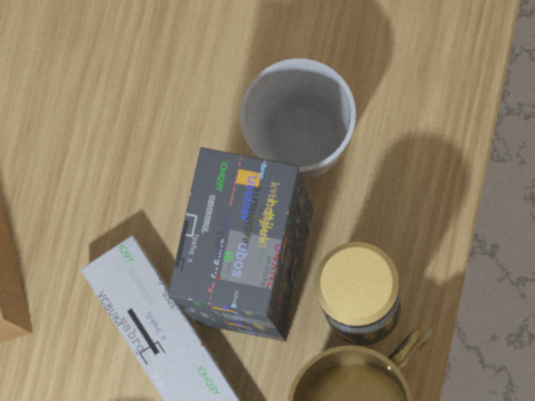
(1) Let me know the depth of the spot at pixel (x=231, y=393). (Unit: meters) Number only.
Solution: 1.20
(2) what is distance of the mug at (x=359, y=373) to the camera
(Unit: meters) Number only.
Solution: 1.23
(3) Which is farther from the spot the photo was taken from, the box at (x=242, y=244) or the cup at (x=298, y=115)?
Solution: cup
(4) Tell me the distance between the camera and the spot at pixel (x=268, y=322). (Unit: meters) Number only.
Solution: 1.13
